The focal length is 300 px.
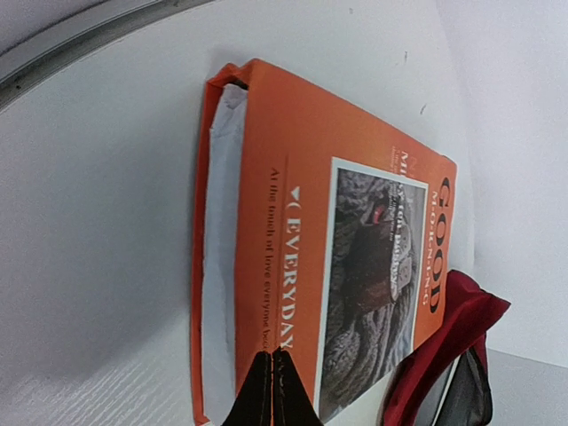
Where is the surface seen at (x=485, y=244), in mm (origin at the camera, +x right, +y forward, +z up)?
(503, 603, -89)

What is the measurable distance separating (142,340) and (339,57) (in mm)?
200

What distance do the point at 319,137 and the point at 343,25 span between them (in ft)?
0.40

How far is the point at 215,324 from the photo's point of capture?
11.9 cm

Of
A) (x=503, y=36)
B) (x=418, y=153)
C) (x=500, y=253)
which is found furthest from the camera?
(x=500, y=253)

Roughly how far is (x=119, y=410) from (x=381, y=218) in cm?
16.9

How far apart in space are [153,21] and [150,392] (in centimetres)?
16.4

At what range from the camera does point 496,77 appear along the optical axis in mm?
380

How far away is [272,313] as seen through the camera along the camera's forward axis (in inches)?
4.32

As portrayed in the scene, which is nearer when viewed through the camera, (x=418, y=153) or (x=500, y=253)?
(x=418, y=153)

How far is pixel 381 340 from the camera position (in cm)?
18.2

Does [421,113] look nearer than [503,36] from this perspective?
Yes

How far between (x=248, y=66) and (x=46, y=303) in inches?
4.51

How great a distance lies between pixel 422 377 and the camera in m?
0.30

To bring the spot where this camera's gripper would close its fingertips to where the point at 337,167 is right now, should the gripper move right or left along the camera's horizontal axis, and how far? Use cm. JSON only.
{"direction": "right", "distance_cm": 2.7}

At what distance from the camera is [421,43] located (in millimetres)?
286

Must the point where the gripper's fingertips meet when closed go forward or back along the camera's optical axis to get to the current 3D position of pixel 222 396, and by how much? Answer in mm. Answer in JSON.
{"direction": "forward", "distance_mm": 26}

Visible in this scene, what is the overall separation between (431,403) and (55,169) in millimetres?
505

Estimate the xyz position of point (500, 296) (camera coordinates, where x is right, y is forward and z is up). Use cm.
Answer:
(62.4, 65.8, -24.9)

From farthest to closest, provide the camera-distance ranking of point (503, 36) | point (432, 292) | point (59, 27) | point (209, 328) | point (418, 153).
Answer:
point (503, 36) > point (432, 292) > point (418, 153) > point (209, 328) > point (59, 27)

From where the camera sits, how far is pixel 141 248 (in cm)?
11.1

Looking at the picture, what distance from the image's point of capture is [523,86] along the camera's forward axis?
0.35m

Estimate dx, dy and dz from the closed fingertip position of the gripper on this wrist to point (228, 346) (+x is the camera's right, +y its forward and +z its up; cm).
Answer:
(-1.9, 1.7, -0.4)

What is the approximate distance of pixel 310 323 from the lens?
0.414ft

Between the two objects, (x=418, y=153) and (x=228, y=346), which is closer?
(x=228, y=346)

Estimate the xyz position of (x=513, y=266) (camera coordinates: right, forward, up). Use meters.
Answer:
(0.585, 0.578, -0.146)

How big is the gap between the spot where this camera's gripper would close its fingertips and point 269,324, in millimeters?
17
